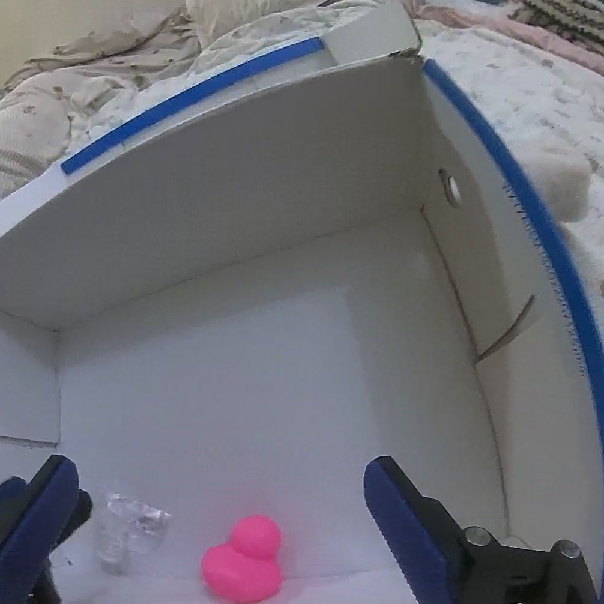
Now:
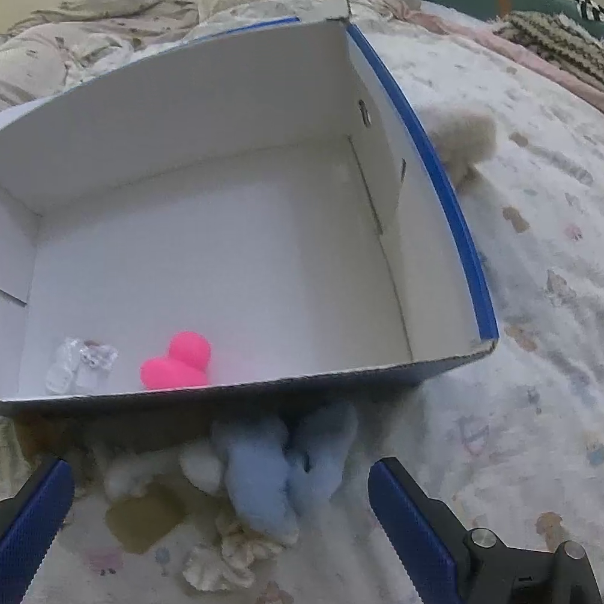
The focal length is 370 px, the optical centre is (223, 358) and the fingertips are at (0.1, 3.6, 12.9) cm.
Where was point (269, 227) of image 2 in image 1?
[338, 356]
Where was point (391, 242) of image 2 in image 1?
[495, 379]
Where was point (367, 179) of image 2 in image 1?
[454, 275]
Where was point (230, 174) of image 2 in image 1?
[280, 275]
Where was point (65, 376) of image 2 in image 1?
[115, 544]
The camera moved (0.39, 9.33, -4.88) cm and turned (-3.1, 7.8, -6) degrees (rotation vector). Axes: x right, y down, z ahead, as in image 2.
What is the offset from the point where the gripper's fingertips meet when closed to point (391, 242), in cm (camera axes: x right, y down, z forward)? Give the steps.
In image 1: (495, 379)
Lens distortion: too large to triangulate
Estimated depth ≈ 22.3 cm
Right of the camera ≈ 11.3 cm
Down from the camera ≈ -7.8 cm
Offset = (right, down, depth) − fingertips = (11.3, -7.8, 22.3) − (0.1, 3.6, 12.9) = (11.2, -11.4, 9.4) cm
Would the fingertips close on that exact spot? no
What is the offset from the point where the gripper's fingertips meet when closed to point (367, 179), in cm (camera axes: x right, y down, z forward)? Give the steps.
In image 1: (454, 275)
Lens distortion: too large to triangulate
Estimated depth ≈ 24.9 cm
Right of the camera ≈ 11.2 cm
Down from the camera ≈ -14.0 cm
Offset = (right, down, depth) − fingertips = (11.2, -14.0, 24.9) − (0.1, 3.6, 12.9) = (11.1, -17.6, 12.0) cm
Would the fingertips close on that exact spot? no
